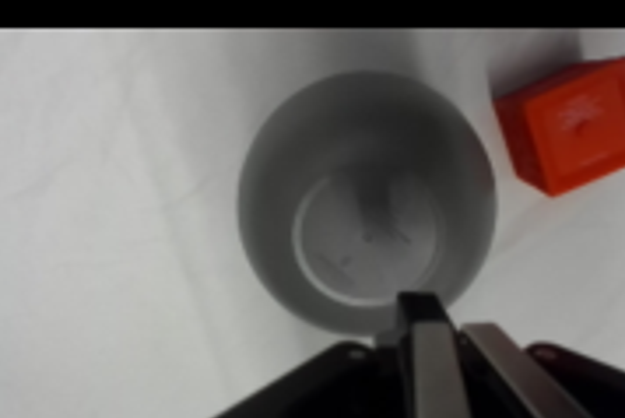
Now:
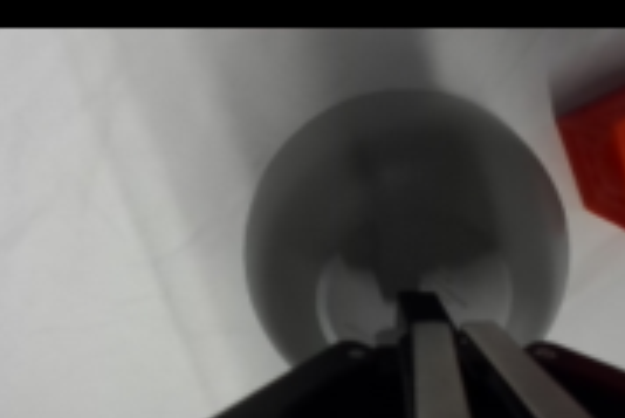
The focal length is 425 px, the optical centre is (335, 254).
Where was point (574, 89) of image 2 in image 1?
[507, 77]
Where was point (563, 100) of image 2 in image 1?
[498, 85]
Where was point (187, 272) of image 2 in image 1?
[190, 217]
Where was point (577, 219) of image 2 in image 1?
[506, 185]
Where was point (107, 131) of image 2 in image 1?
[128, 96]
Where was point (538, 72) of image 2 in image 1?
[480, 62]
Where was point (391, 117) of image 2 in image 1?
[358, 92]
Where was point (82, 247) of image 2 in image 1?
[103, 193]
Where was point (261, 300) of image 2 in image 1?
[251, 235]
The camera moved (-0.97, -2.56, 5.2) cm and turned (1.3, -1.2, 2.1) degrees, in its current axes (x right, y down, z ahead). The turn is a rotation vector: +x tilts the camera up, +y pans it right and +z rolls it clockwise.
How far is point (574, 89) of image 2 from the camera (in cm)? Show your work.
Same point in image 1: (507, 77)
Lens distortion: small
Without the rotation = (507, 77) rotated by (-1.3, 1.2, -2.1) degrees = (509, 80)
Disparity in x = 509 − 574 = -65 px
Pixels from centre = 509 − 335 = 174 px
Depth = (focal length × move right − pixels from centre × move ahead) / disparity = (425 × (-0.97) − 174 × 5.2) / (-65) = (-412.25 − 904.8) / (-65) = -1317.05 / (-65) = 20.3 cm
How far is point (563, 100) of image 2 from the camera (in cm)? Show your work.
Same point in image 1: (498, 85)
Lens distortion: small
Without the rotation = (498, 85) rotated by (-1.3, 1.2, -2.1) degrees = (501, 89)
Disparity in x = 501 − 563 = -62 px
Pixels from centre = 501 − 335 = 166 px
Depth = (focal length × move right − pixels from centre × move ahead) / disparity = (425 × (-0.97) − 166 × 5.2) / (-62) = (-412.25 − 863.2) / (-62) = -1275.45 / (-62) = 20.6 cm
